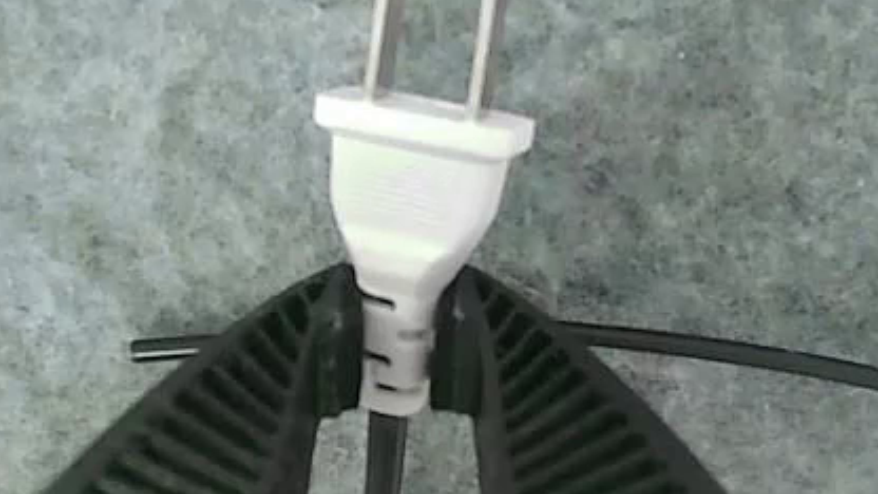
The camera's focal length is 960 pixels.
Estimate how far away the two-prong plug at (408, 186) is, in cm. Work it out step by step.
True size ≈ 2.1 cm
Edge pixels: (330, 155), (493, 221)
Size in pixels = √((493 − 330)² + (221 − 155)²) = 176 px
Distance from the camera = focal length × true size ÷ size in pixels = 960 × 2.1 ÷ 176 = 11.5 cm
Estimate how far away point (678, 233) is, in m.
0.14
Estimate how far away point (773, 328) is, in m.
0.14
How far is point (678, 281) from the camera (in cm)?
14.4
